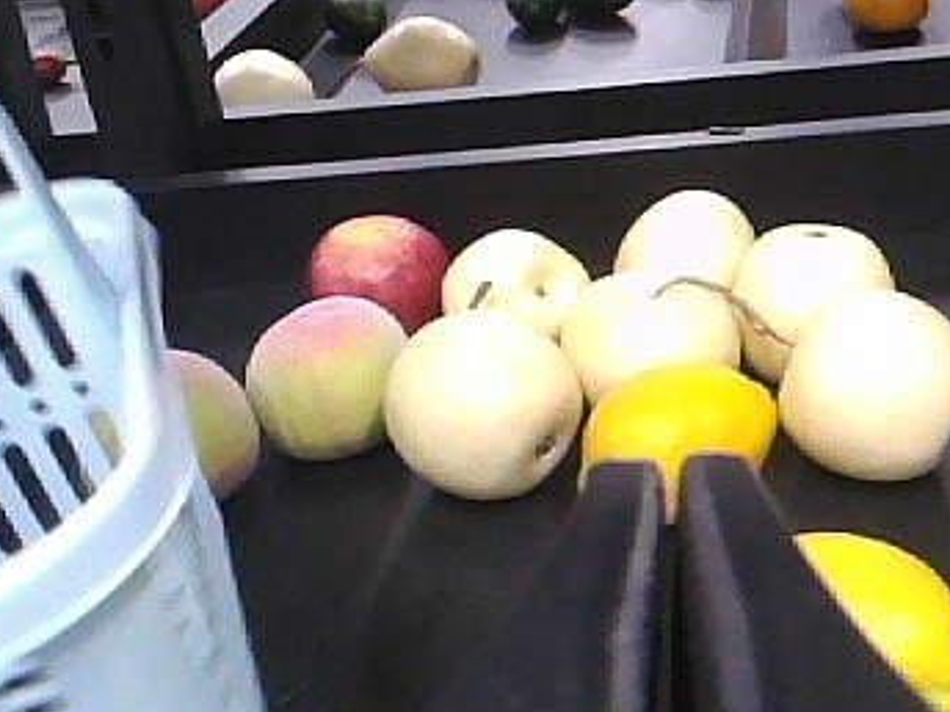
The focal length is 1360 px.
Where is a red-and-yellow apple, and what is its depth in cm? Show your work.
Position in the image: (318, 362)
Edge pixels: (301, 459), (341, 296)
Size in pixels = sqrt((341 - 301)^2 + (459 - 296)^2) = 168 px
True size ≈ 7.9 cm
Distance from the camera = focal length * true size / size in pixels = 1360 * 7.9 / 168 = 64.0 cm
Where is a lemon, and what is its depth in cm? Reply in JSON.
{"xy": [896, 597], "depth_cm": 43.9}
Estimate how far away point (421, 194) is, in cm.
81.2
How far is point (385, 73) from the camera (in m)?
1.063
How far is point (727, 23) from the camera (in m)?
1.252
